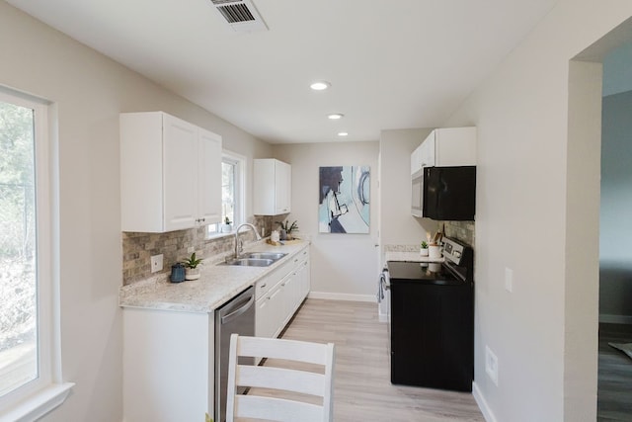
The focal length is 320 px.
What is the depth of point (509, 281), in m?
1.924
